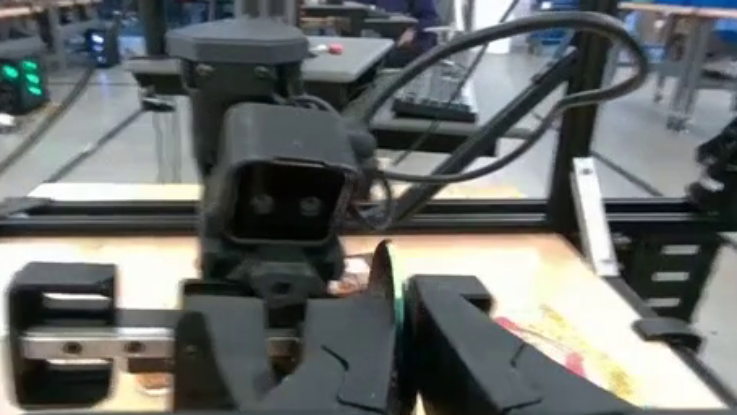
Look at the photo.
Which has the larger depth value, the surface at (650, 303) or the surface at (123, 402)?
(A) the surface at (650, 303)
(B) the surface at (123, 402)
Answer: (A)
How far into the scene is the surface at (200, 42), counting from the camera?
(A) 46.7 cm
(B) 22.7 cm
Answer: (B)
Say the depth of the surface at (55, 193).
(A) 74.3 cm
(B) 138.6 cm
(C) 482.6 cm
(D) 258.6 cm
Answer: (A)
Need depth of the surface at (20, 51) from the camera.
(A) 872.1 cm
(B) 606.0 cm
(C) 292.6 cm
(D) 421.0 cm
Answer: (D)
How far back from the lens is the surface at (408, 227)?
(A) 32.2 cm
(B) 68.2 cm
Answer: (B)
Tell me the distance from the viewpoint to the surface at (731, 209).
(A) 113.7 cm
(B) 45.8 cm
(C) 29.1 cm
(D) 72.2 cm
Answer: (D)
The surface at (650, 303) is how far from the surface at (55, 193)?
(A) 30.2 cm
(B) 146.6 cm
(C) 51.2 cm
(D) 86.6 cm
Answer: (D)
